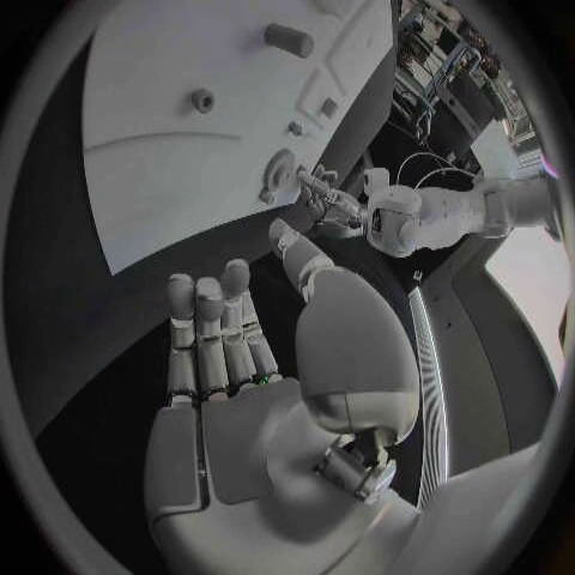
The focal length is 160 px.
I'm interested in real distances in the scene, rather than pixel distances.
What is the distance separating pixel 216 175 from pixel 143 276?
0.447ft

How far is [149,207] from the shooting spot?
0.368 feet

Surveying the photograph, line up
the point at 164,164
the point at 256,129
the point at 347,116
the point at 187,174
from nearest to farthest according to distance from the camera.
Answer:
the point at 164,164 → the point at 187,174 → the point at 256,129 → the point at 347,116

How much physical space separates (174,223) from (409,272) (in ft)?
11.143

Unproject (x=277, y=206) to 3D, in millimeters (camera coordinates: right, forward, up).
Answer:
(-12, 342, 145)

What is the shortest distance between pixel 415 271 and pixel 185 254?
11.145 ft

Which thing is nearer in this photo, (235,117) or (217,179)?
(235,117)

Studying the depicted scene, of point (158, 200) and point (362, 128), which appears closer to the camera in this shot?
point (158, 200)

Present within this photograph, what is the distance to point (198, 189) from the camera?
0.489 feet

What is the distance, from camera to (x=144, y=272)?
15.9 cm

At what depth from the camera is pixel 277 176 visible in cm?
22.5

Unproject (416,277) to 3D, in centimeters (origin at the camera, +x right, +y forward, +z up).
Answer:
(244.6, 236.6, 15.9)

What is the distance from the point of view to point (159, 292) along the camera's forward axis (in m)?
0.207

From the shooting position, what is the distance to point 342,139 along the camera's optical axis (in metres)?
0.342

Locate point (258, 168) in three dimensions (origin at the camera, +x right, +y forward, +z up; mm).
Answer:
(-34, 201, 134)

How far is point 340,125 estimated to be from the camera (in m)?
0.283

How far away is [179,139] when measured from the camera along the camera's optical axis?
9.4cm

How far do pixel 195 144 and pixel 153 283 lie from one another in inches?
6.34

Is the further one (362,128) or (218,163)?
(362,128)

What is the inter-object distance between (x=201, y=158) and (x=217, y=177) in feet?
0.111

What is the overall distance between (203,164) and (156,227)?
0.070 meters

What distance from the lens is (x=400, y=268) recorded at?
248.8cm

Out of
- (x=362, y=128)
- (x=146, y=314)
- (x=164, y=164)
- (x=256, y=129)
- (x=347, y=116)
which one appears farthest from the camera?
(x=362, y=128)
